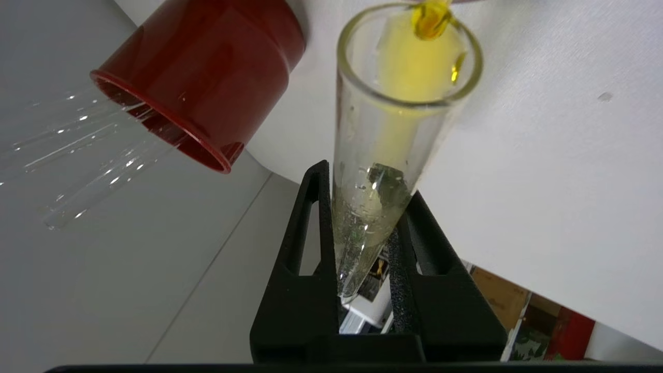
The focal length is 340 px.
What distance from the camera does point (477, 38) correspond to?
0.14 meters

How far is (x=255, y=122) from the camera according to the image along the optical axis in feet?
0.62

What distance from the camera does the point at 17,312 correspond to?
33.1 centimetres

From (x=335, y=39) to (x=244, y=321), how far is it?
0.62 metres

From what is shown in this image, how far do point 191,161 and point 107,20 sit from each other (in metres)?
0.18

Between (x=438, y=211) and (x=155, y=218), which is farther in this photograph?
(x=155, y=218)

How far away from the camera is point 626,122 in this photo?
13.5cm

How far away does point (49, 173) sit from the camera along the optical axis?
31.4 centimetres

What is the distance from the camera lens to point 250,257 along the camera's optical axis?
62.3 cm

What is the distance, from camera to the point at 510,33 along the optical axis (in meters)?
0.13

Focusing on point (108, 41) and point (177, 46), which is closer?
point (177, 46)

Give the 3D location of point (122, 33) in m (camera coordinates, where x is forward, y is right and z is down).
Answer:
(0.323, -0.201, -0.147)

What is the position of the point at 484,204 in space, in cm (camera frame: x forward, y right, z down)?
(26.2, 12.3, 1.6)

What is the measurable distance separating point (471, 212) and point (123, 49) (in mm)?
269

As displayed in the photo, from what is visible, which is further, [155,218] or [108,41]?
[155,218]

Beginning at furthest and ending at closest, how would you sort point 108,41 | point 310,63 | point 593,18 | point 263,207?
point 263,207
point 108,41
point 310,63
point 593,18

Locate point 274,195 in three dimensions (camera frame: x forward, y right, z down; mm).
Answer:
(624, -99, 22)

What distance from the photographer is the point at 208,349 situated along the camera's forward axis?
0.60 metres

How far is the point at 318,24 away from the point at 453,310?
17.0cm

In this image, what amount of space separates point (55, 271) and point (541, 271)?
1.595 feet

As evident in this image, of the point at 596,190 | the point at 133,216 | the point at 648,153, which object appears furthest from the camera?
the point at 133,216

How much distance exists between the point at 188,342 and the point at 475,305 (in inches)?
23.38

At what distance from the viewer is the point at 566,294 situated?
12.56 inches
